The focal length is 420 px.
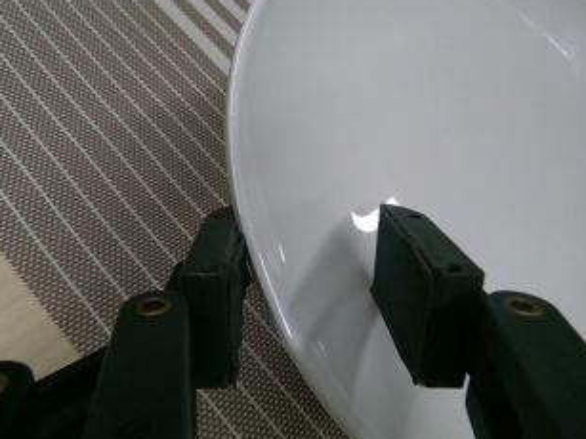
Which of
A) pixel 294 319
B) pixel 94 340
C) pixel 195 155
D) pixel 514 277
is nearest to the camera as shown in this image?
pixel 294 319

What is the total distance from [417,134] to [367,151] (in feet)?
0.082

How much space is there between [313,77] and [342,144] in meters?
0.019

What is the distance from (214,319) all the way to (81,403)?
24 millimetres

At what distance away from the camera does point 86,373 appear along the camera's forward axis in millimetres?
64

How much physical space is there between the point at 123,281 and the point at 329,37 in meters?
0.121

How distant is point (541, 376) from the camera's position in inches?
2.10

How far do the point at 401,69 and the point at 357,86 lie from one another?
0.023 meters

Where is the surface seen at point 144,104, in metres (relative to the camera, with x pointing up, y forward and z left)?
(0.061, 0.216, 0.079)

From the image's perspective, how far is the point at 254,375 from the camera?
0.169m

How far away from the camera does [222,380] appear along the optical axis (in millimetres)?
75

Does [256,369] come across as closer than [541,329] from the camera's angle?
No

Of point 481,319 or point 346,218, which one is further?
point 346,218

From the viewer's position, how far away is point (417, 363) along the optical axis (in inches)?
2.98

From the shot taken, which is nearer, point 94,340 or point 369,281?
point 369,281

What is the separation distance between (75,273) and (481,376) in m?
0.150

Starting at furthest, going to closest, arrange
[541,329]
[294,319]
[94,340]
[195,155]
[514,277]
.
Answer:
[195,155]
[94,340]
[514,277]
[294,319]
[541,329]

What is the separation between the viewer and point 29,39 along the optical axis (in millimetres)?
209

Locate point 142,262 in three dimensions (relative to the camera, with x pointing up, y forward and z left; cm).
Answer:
(-1.8, 17.4, 6.4)

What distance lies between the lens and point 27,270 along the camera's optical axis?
0.155m

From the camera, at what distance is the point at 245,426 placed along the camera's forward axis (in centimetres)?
15.8

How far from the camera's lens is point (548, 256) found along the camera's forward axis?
0.142m

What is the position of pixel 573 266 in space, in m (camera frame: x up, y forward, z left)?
(-0.016, 0.145, -0.096)
